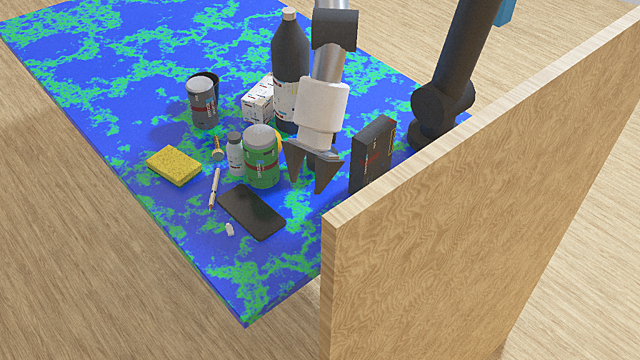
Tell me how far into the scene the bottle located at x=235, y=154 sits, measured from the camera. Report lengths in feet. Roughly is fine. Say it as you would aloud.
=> Four feet.
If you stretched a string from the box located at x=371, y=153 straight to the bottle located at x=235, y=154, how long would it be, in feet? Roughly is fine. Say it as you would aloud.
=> One foot.
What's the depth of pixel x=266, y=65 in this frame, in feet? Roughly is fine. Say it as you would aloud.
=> Five feet.
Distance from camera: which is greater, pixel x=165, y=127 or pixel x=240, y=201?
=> Pixel x=165, y=127.
